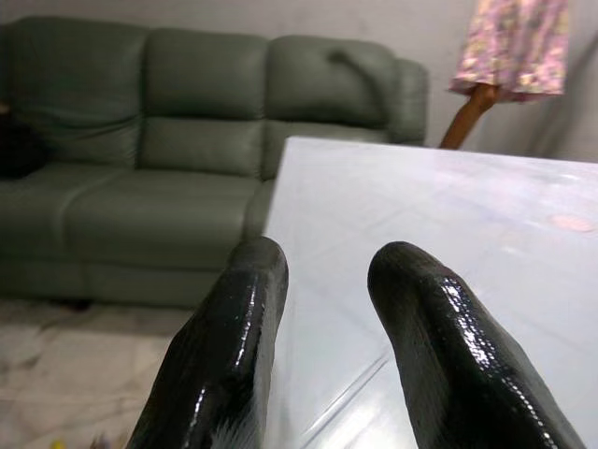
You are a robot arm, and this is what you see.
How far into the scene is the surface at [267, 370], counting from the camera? 72 millimetres
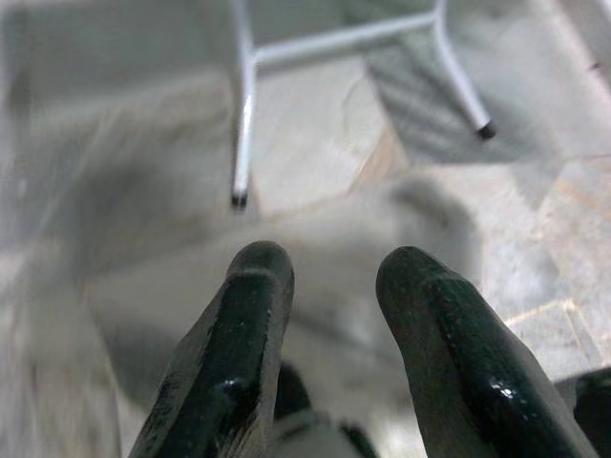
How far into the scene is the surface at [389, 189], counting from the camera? 722 millimetres
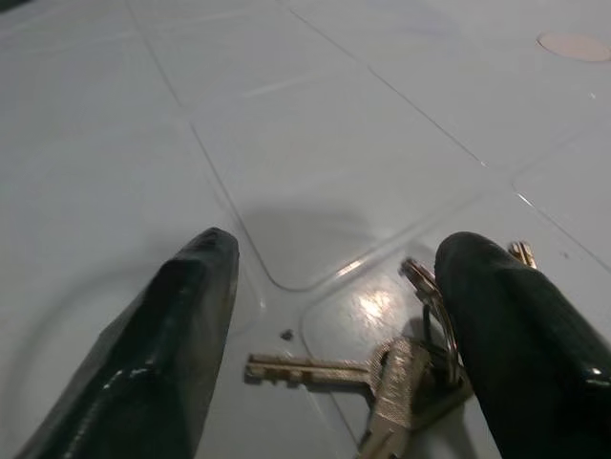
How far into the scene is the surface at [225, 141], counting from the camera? 169 millimetres
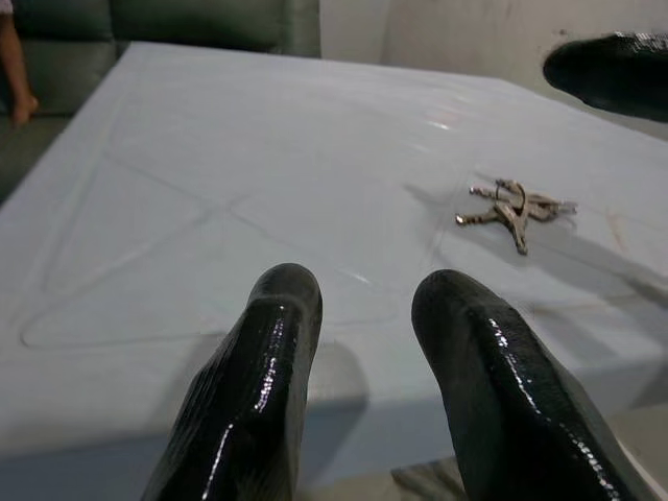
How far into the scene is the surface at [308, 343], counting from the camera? 80 millimetres
